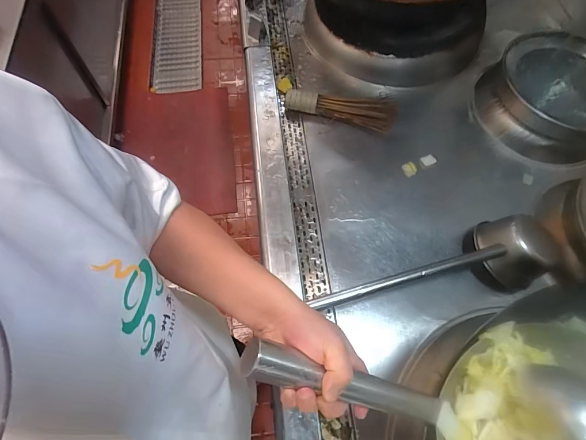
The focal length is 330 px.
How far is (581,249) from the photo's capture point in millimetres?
673

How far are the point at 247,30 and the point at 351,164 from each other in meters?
0.506

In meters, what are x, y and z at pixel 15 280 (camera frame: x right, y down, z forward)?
(-0.140, 0.031, 0.164)

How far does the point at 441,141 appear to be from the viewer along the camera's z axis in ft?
2.856

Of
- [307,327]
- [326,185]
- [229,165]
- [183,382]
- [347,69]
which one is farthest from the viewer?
[229,165]

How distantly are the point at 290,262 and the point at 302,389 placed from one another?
1.250 ft

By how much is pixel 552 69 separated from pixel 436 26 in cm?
31.0

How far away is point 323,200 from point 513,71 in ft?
1.965

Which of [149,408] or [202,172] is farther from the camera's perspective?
[202,172]

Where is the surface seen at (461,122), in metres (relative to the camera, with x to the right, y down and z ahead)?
(0.464, -0.269, 0.897)

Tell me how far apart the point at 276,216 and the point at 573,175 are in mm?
750

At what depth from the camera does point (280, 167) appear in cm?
75.2

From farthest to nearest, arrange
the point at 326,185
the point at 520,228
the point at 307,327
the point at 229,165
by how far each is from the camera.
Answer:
the point at 229,165, the point at 326,185, the point at 520,228, the point at 307,327

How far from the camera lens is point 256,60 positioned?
892 mm

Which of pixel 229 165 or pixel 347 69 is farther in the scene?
pixel 229 165

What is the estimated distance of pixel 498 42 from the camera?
995mm

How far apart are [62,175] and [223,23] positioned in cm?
258.3

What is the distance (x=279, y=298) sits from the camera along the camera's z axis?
344 millimetres

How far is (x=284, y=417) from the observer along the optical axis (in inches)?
21.74

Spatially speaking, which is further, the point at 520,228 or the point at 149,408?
the point at 520,228

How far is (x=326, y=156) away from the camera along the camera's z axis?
848mm

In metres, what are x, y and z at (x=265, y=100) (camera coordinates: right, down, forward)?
(-0.071, -0.312, 0.851)

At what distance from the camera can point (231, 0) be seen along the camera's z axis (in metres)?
2.270
